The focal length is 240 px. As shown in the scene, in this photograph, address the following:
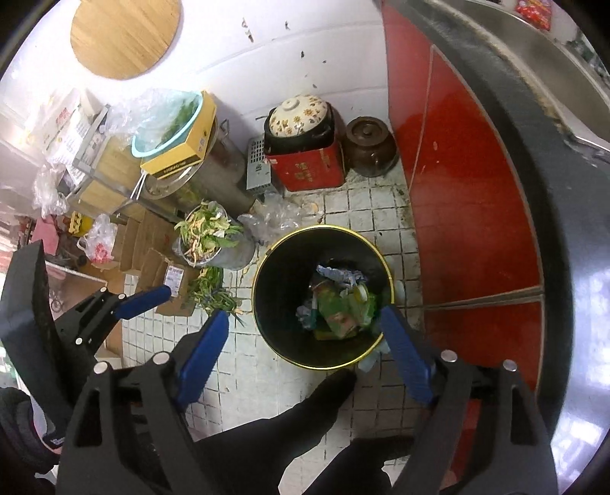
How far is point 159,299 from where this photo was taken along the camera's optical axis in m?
0.18

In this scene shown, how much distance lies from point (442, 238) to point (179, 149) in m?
0.76

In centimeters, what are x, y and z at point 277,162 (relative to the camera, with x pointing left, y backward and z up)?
(10.5, -80.4, 31.6)

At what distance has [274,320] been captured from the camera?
435 mm

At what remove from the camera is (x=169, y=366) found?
7.0 cm

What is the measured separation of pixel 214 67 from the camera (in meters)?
0.60

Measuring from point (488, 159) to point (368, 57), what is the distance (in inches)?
26.27

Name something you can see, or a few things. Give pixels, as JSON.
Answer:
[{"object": "sink", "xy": [534, 76]}]

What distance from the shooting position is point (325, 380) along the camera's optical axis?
2.409ft

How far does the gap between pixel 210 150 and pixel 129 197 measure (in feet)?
1.61

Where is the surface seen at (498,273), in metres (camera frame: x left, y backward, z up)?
(-0.227, -0.207, -0.029)

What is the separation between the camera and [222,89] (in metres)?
0.71

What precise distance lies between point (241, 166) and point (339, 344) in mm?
788

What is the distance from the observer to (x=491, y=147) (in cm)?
18.4

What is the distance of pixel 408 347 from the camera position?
0.274 ft

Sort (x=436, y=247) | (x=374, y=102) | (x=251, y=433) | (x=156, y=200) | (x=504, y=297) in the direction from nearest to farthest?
(x=504, y=297) → (x=251, y=433) → (x=436, y=247) → (x=374, y=102) → (x=156, y=200)

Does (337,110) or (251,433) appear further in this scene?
(337,110)

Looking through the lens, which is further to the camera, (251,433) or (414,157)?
(414,157)
